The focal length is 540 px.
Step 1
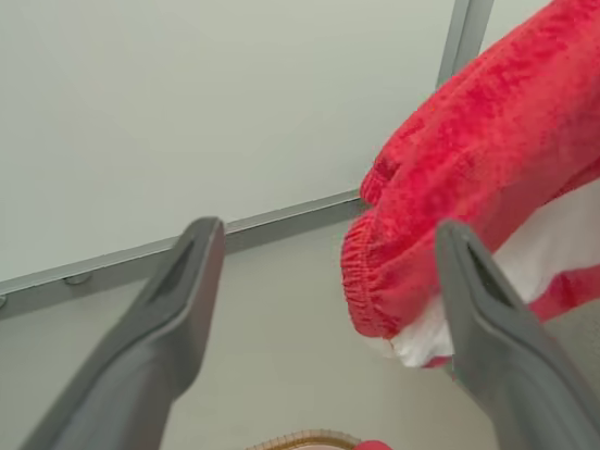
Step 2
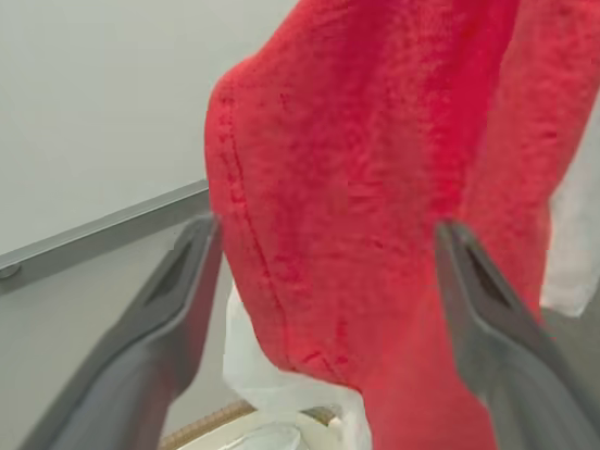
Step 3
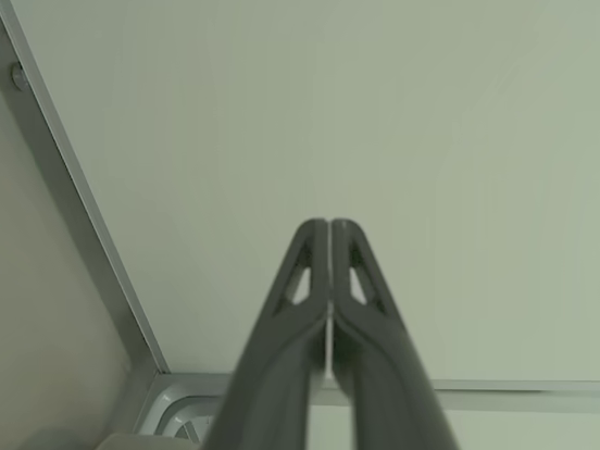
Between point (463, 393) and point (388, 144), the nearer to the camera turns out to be point (388, 144).
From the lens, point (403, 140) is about 62 cm away.
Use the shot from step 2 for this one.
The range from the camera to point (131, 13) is 58 cm.
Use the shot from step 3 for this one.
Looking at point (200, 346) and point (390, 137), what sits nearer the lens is point (390, 137).
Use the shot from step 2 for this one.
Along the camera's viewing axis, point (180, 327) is 9 cm out.
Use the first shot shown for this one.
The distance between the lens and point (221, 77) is 63 cm.
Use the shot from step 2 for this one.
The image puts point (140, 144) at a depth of 68 cm.
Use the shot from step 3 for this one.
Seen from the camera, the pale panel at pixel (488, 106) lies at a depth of 58 cm.
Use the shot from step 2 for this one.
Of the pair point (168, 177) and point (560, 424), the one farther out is point (168, 177).
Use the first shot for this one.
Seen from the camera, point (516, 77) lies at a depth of 17 cm.
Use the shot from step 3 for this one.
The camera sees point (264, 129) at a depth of 64 cm.
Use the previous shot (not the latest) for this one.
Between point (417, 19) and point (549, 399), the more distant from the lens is point (417, 19).
